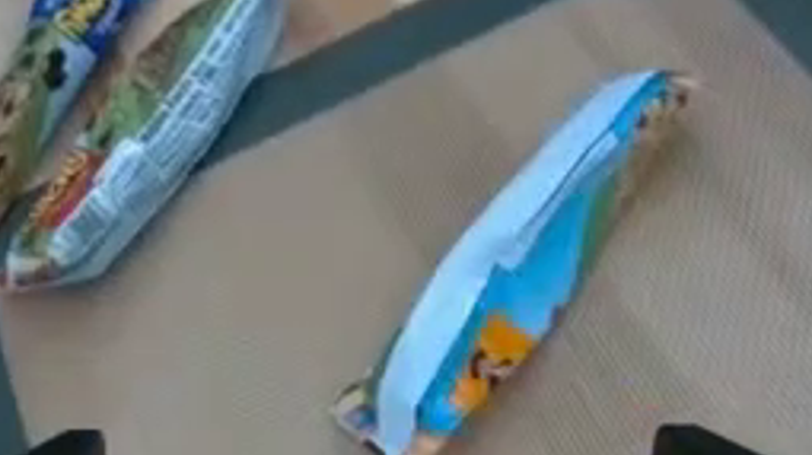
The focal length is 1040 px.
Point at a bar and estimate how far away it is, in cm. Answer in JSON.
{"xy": [517, 275], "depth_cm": 26.3}
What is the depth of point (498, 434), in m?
0.264
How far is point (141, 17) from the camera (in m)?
0.371
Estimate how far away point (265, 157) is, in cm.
32.6
